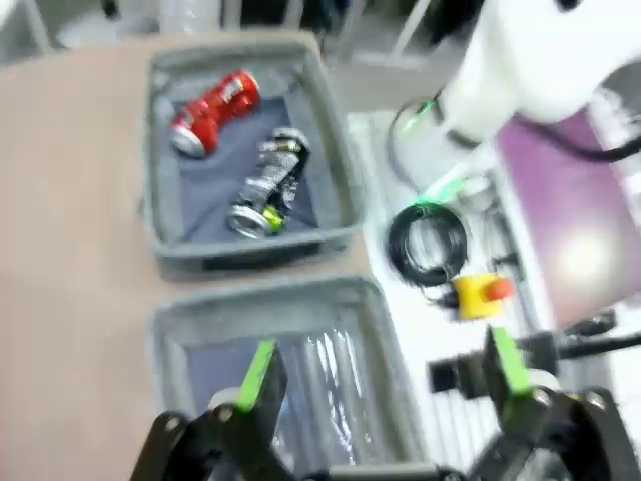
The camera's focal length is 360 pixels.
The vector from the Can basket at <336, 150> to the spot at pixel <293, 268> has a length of 15.2 centimetres.
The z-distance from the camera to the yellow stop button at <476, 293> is 58.2 centimetres.
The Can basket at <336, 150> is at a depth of 43.6 centimetres.
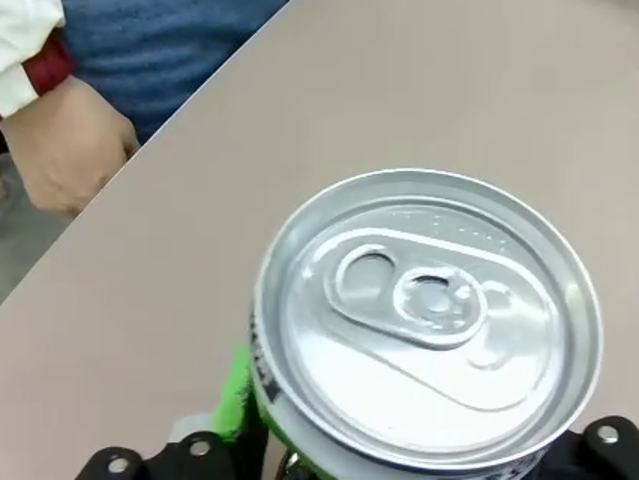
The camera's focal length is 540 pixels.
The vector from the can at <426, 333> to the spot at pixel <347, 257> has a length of 1.7 centimetres.
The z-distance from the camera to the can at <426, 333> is 8.1 centimetres.
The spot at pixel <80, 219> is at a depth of 25.1 centimetres.
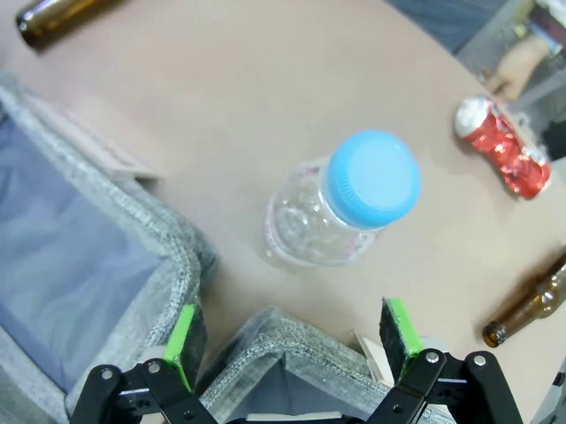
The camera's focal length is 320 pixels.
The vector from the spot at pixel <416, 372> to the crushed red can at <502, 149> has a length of 29.0 centimetres.
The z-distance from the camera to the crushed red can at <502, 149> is 27.2 centimetres.
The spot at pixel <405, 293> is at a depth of 26.8 centimetres.
